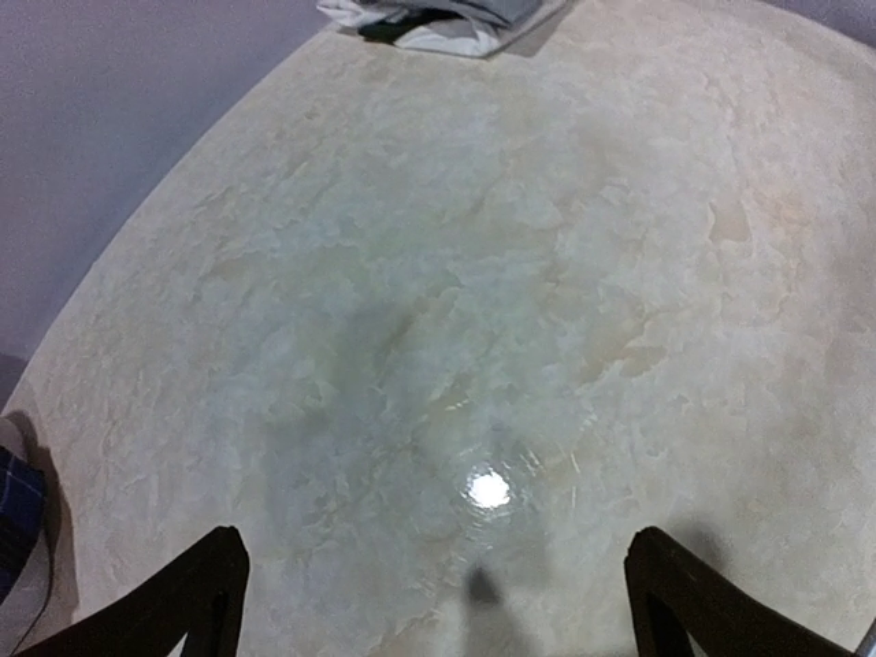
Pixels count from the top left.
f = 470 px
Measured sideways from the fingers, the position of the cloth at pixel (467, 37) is 2.8 centimetres right.
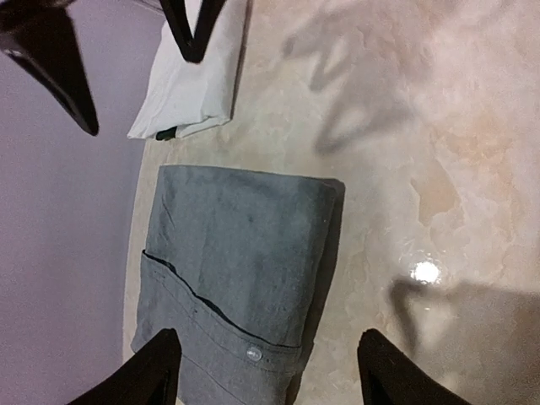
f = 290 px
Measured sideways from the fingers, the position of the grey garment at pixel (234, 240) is 2.7 centimetres left.
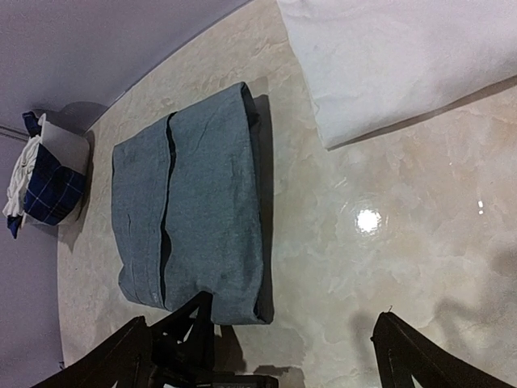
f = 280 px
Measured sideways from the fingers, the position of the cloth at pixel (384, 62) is 10.2 centimetres right.
